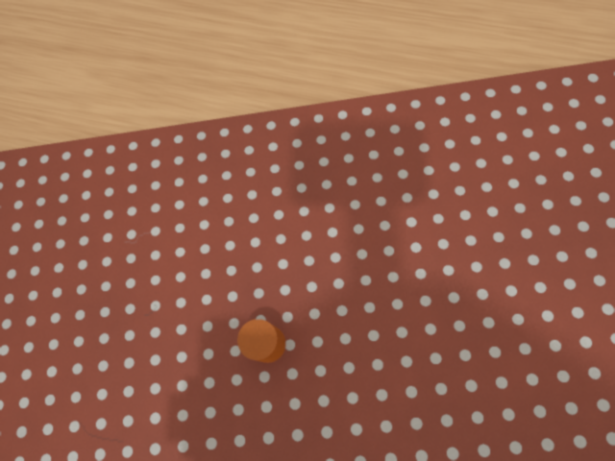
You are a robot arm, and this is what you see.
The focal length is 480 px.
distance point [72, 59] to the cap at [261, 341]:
19cm
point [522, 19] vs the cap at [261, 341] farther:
point [522, 19]
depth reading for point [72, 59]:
26cm
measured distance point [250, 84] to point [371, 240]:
10cm
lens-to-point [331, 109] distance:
23cm
